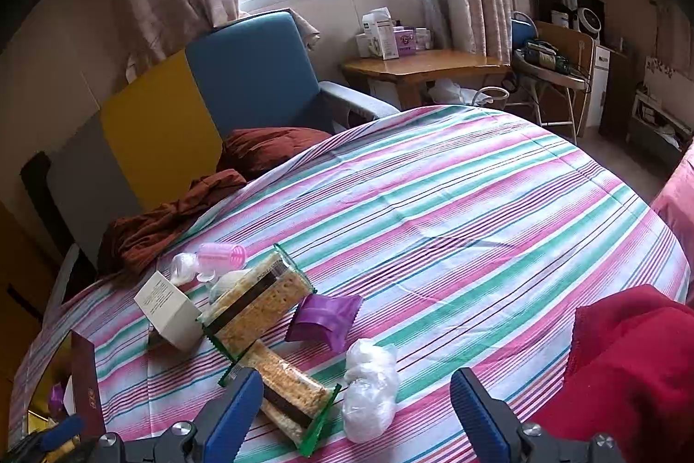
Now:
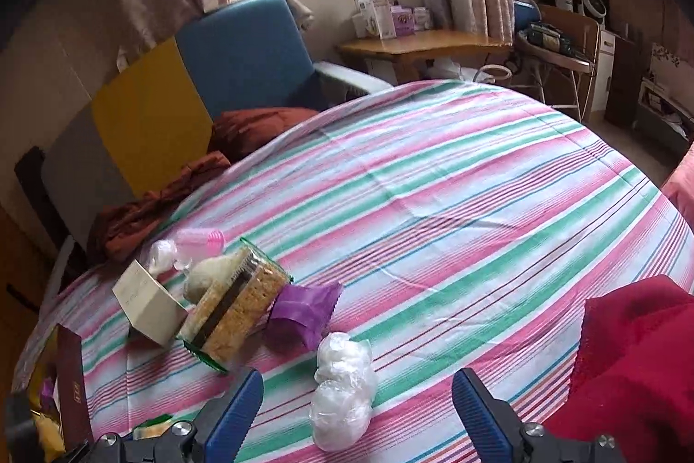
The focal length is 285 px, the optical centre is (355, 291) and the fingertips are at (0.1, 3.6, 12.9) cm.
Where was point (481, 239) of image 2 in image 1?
[484, 257]
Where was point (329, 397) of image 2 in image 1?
[361, 393]
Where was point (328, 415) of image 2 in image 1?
[359, 408]
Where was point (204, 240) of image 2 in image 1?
[226, 255]
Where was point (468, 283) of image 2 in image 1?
[473, 296]
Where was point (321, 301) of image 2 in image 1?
[344, 310]
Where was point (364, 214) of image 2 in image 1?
[378, 234]
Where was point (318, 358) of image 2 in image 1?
[348, 360]
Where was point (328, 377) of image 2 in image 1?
[358, 376]
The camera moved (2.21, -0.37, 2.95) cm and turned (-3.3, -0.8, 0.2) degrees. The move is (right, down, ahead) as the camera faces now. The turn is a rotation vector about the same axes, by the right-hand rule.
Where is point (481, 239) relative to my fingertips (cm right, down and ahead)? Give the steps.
Match in image 1: (484, 257)
Lens distortion: small
Corrected for the turn = (484, 257) rotated by (3.3, 0.8, -0.2) degrees = (490, 239)
Parallax in x = 490 - 481 = 9 px, too small to triangulate
Depth ≈ 24.3 cm
Right of the camera ≈ 11.7 cm
Down from the camera ≈ -4.8 cm
Offset = (right, down, depth) - fingertips = (11.7, -4.8, 24.3) - (0.1, 3.6, 12.9) = (11.6, -8.4, 11.4) cm
Between the fingers? no
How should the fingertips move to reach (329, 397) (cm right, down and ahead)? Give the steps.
Match in image 1: (361, 393)
Lens distortion: small
Corrected for the turn = (361, 393) rotated by (3.3, 0.8, -0.2) degrees = (365, 375)
Parallax in x = 365 - 329 = 36 px
Pixels from centre = 365 - 355 = 10 px
Depth = (focal length · move right - pixels from centre · move ahead) / parallax = (285 · 2.21 - 10 · 2.95) / 36 = (629.85 - 29.5) / 36 = 600.35 / 36 = 16.7 cm
Right of the camera ≈ -1.6 cm
Down from the camera ≈ 6.5 cm
Offset = (right, down, depth) - fingertips = (-1.6, 6.5, 16.7) - (0.1, 3.6, 12.9) = (-1.7, 2.9, 3.8) cm
Between the fingers? no
